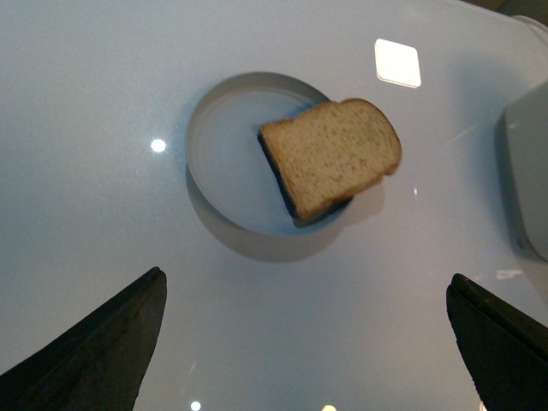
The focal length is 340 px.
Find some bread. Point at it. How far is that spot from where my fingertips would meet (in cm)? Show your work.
Where the fingertips would meet: pixel (303, 282), depth ≈ 10.2 cm
Bread: pixel (336, 150), depth ≈ 37.1 cm
Ahead = object depth - fingertip depth = 37.1 - 10.2 = 26.9 cm
Right of the fingertips ≈ 5.9 cm
Down from the fingertips ≈ -8.6 cm
Distance = √(ahead² + right² + down²) = √(26.9² + 5.9² + (-8.6)²) = 28.9 cm
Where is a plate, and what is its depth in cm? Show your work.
Location: (231, 171)
Edges: (248, 72), (275, 236)
Size in pixels = √((275 - 248)² + (236 - 72)²) = 166 px
Real size ≈ 19.1 cm
Distance = focal length · real size / size in pixels = 340 · 19.1 / 166 = 39.1 cm
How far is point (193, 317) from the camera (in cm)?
31.5
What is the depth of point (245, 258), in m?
0.344
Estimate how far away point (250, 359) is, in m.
0.317
